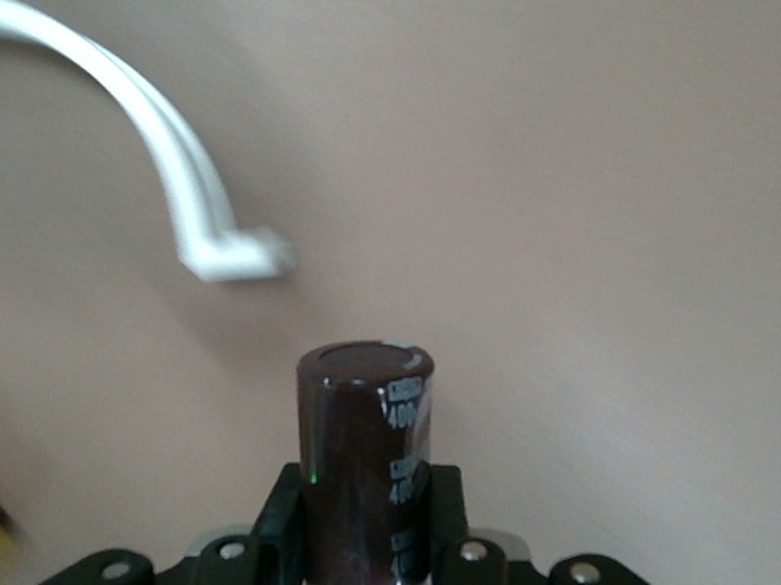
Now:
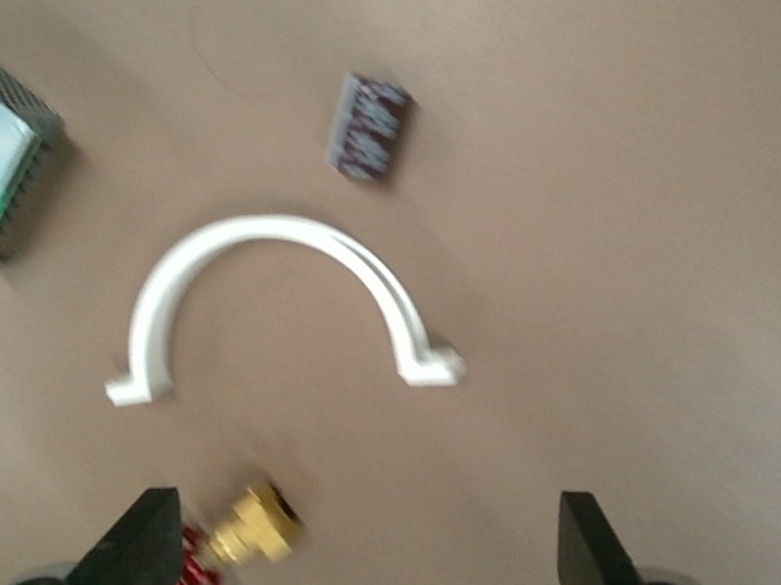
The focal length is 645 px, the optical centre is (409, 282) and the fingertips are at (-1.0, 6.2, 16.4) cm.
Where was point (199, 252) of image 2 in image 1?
out of view
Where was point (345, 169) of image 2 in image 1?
out of view
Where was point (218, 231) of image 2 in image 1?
out of view
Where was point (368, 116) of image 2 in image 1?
out of view
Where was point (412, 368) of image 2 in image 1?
[205, 253]
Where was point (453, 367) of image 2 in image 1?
[273, 254]
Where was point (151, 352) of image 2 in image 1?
out of view
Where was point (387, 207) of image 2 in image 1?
out of view
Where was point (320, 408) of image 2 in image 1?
[53, 330]
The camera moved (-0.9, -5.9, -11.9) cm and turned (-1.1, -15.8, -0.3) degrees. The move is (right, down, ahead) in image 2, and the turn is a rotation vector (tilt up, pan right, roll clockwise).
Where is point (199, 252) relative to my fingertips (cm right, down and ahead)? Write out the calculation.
Match in image 1: out of view, so can't triangulate
Depth by eye ≈ 35.0 cm
Right of the camera = (x - centre x) * depth / focal length = (199 - 409) * 35.0 / 645 = -11.4 cm
Down from the camera = (y - centre y) * depth / focal length = (252 - 282) * 35.0 / 645 = -1.6 cm
Offset = (right, down, depth) - fingertips = (-11.4, -1.6, 35.0) - (-1.0, 6.2, 16.4) = (-10.4, -7.8, 18.6) cm
Between the fingers? no
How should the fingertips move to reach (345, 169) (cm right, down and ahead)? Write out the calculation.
Match in image 1: out of view, so can't triangulate
Depth by eye ≈ 31.2 cm
Right of the camera = (x - centre x) * depth / focal length = (345 - 409) * 31.2 / 645 = -3.1 cm
Down from the camera = (y - centre y) * depth / focal length = (169 - 282) * 31.2 / 645 = -5.5 cm
Offset = (right, down, depth) - fingertips = (-3.1, -5.5, 31.2) - (-1.0, 6.2, 16.4) = (-2.1, -11.7, 14.8) cm
Between the fingers? no
